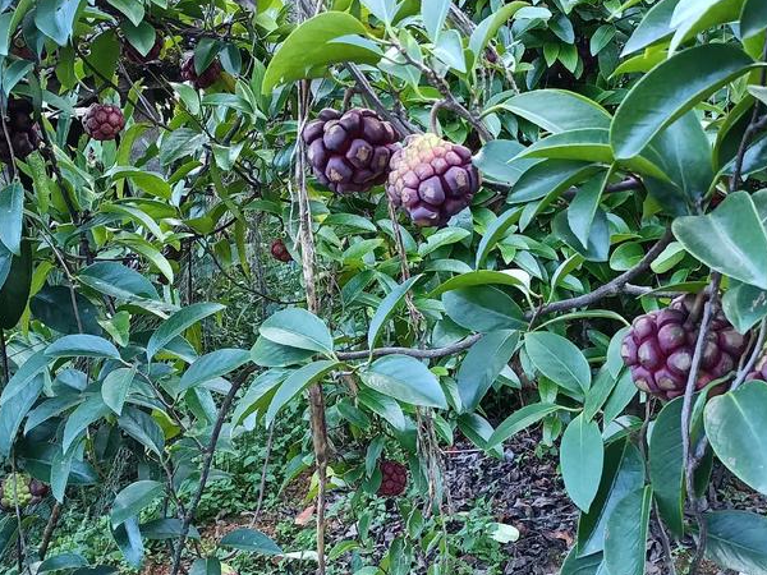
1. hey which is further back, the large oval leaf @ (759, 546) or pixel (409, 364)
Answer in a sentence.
Of the large oval leaf @ (759, 546) and pixel (409, 364), the camera is farther from pixel (409, 364).
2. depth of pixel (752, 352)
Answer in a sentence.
Pixel (752, 352) appears at a camera distance of 653 millimeters.
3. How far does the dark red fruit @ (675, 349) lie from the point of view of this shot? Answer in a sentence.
The dark red fruit @ (675, 349) sits 684 millimeters from the camera.
